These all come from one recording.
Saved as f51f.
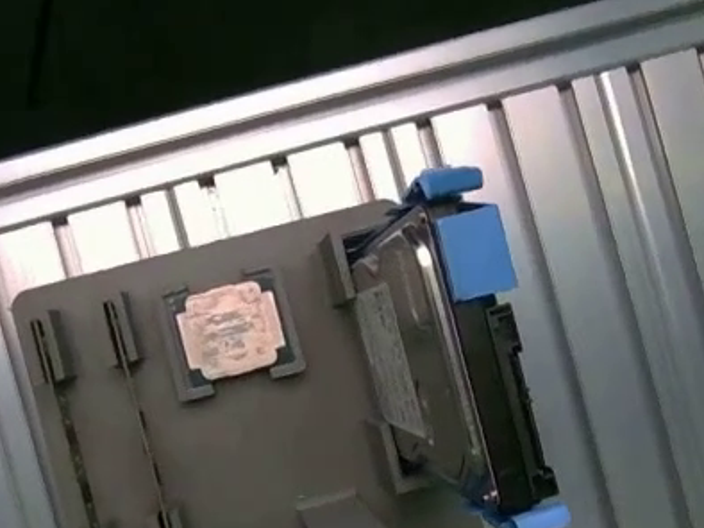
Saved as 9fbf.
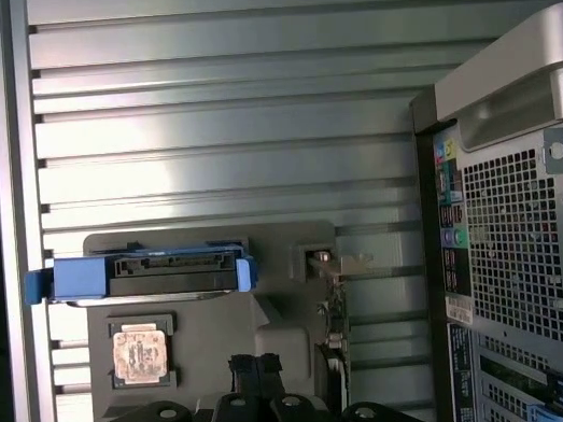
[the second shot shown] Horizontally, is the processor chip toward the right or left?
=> Left
